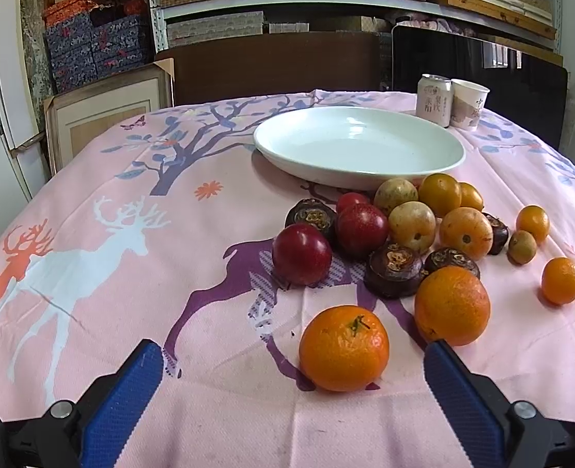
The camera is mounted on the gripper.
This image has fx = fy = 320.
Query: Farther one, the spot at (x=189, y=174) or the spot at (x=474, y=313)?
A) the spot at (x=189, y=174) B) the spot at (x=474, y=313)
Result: A) the spot at (x=189, y=174)
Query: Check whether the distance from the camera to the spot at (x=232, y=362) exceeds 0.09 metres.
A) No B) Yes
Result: B) Yes
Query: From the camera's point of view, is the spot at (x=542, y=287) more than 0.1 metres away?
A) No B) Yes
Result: B) Yes
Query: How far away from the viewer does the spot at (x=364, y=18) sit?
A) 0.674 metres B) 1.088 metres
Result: B) 1.088 metres
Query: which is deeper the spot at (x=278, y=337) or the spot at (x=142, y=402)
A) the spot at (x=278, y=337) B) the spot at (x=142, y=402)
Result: A) the spot at (x=278, y=337)
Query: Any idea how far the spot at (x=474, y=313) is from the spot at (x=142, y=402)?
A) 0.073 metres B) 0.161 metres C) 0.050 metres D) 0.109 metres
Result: B) 0.161 metres
